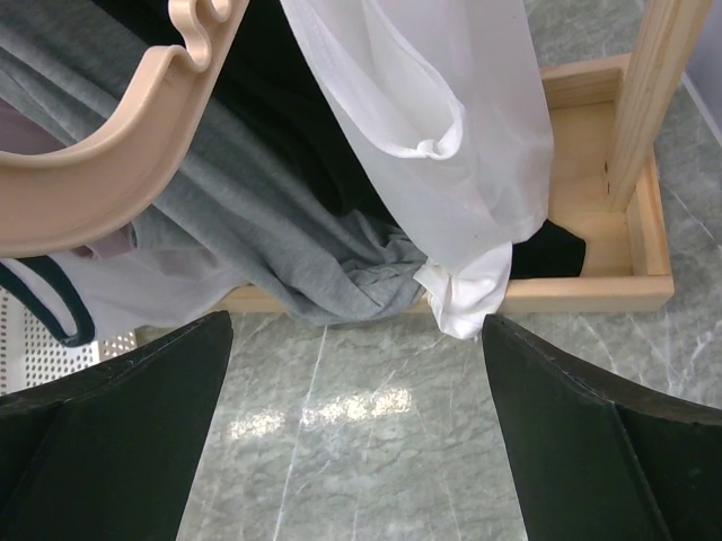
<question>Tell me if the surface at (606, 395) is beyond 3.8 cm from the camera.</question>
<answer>Yep</answer>
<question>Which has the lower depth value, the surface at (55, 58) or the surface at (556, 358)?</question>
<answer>The surface at (556, 358)</answer>
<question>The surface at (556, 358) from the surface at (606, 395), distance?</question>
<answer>~2.1 cm</answer>
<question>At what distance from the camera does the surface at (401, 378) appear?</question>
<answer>~42.9 cm</answer>
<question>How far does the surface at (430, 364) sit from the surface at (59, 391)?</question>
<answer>~36.9 cm</answer>
